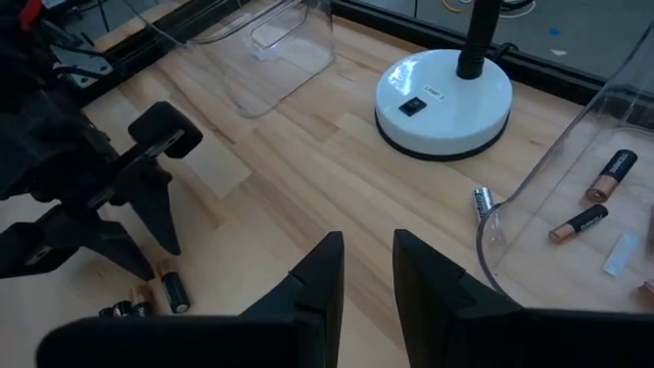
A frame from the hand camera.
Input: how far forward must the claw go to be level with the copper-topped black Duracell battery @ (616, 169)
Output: 13.8 centimetres in the pointing direction.
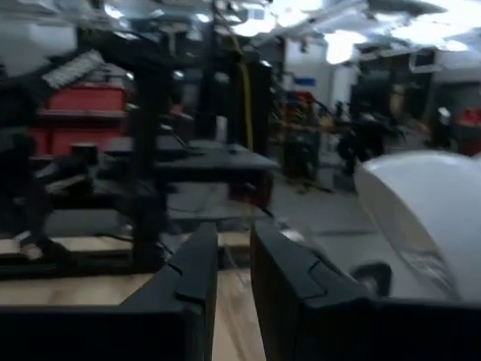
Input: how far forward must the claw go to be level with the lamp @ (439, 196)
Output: 11.3 centimetres in the pointing direction.
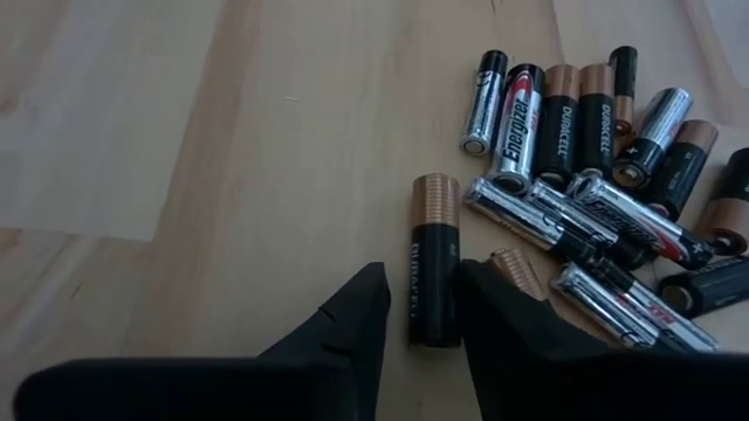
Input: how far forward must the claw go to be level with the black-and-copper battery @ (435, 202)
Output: 0.8 centimetres in the pointing direction.
